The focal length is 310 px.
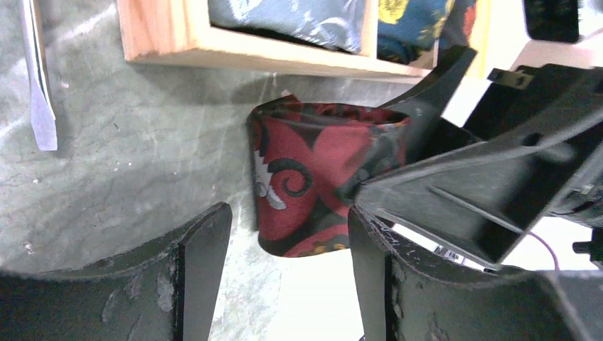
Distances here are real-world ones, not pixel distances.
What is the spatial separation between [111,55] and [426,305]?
13.3 cm

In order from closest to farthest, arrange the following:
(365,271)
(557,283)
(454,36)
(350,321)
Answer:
(557,283)
(365,271)
(454,36)
(350,321)

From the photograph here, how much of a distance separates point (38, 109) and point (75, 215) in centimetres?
4.2

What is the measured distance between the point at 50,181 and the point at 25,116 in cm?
2.3

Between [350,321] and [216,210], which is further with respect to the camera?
[350,321]

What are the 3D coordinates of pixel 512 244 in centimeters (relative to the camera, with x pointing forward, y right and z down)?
(14.7, 10.2, 3.5)

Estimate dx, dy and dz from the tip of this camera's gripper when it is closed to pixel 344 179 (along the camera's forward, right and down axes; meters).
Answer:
(0.003, 0.028, -0.014)

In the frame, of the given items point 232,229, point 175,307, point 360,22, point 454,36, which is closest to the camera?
point 175,307

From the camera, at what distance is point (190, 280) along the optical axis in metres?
0.095

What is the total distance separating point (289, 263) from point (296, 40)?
0.494 feet

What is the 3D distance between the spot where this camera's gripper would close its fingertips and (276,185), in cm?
1.4

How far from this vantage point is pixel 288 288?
22.0cm

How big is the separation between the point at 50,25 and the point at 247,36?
0.066 m

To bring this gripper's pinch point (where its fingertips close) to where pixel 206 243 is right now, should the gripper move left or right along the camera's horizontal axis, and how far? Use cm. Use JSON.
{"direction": "left", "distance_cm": 2.8}

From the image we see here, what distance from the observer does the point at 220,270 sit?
5.14 inches

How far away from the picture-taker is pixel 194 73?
144mm

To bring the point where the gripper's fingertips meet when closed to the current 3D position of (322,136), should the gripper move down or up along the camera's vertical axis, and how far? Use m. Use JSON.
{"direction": "up", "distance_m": 0.034}

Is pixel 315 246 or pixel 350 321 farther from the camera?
pixel 350 321

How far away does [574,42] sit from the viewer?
18.0cm

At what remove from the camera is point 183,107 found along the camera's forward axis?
0.142 metres

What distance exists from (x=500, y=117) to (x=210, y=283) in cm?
20.1

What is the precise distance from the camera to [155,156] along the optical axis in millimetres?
135

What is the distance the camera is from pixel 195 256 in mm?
100

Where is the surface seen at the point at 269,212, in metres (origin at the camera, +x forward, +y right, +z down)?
(0.164, -0.017, 0.022)

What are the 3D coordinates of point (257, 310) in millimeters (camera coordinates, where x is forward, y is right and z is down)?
(198, -28, 89)

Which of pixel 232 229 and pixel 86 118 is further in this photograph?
pixel 232 229

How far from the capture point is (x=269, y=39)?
0.365ft
